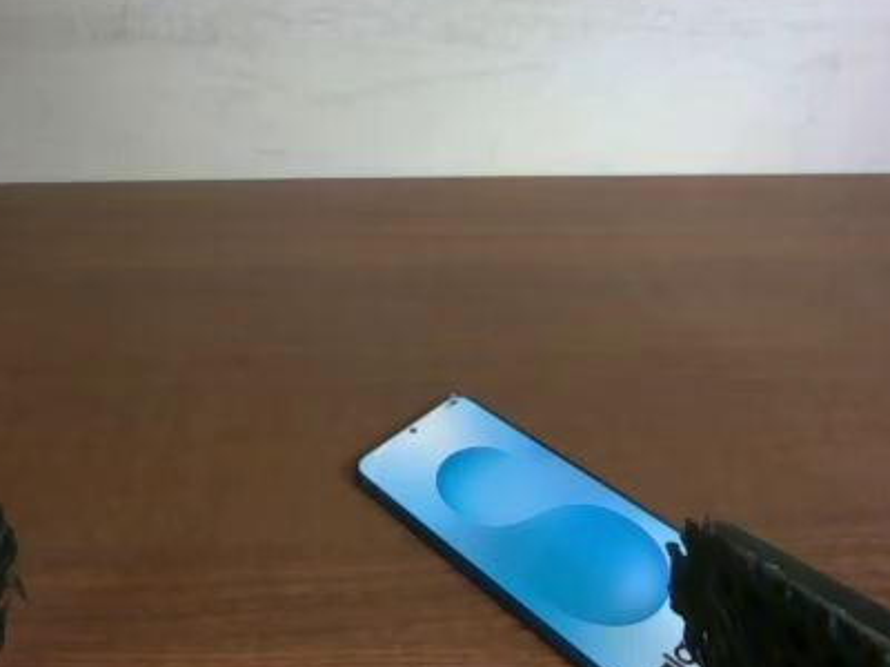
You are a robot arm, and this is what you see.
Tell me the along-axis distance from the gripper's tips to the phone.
around 15.2 cm
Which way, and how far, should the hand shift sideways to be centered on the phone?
right: 7.5 cm
